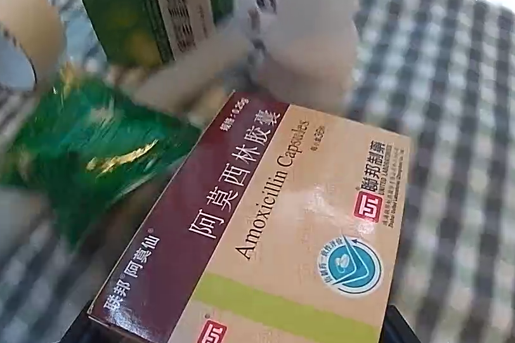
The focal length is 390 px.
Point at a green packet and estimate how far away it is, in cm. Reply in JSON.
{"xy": [85, 148], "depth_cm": 13.1}
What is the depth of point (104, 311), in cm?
8.9
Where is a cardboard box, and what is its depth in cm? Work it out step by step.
Pixel: (259, 268)
Edges: (149, 213), (390, 284)
Apparent span = √((390 - 149)² + (284 - 213)²) = 251 px
Real span ≈ 6.6 cm
Depth = focal length · real span / apparent span = 390 · 6.6 / 251 = 10.3 cm
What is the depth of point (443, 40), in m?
0.194
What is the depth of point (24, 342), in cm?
13.0
